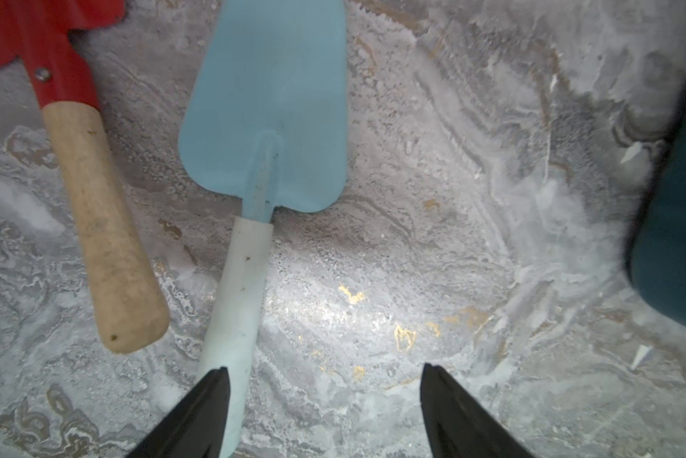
**the depth at the pale handle at pixel (131, 312), in millimeters?**
95 mm

**how far ahead along the gripper direction is the red shovel
Use millimeters.**
57 mm

**How much should the hand move up or down, in its own frame, to line up with the pale handle at pixel (131, 312), in millimeters?**
20 mm up

**From the wrist cam's point of view, where is the red shovel relative to the gripper's aim, horizontally and vertically, in millimeters?**
116 mm left and 108 mm up

**The pale handle at pixel (131, 312) is on the left or the right of the end effector?**
Left

